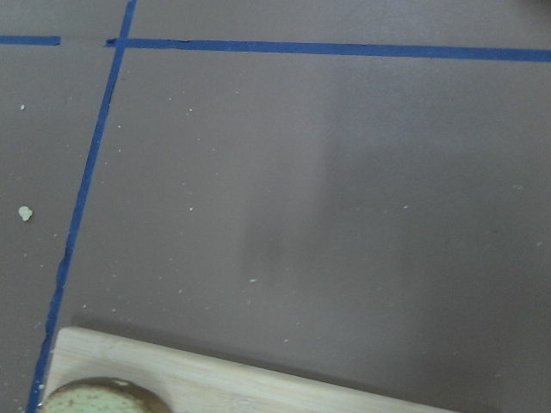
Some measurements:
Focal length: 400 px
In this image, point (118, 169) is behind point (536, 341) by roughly 9 cm.
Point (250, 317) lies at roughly 31 cm from the camera.
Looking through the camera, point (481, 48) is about 31 cm away.
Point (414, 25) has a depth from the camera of 33 cm.
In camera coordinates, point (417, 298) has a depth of 29 cm.
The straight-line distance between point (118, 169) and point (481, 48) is 32 cm.
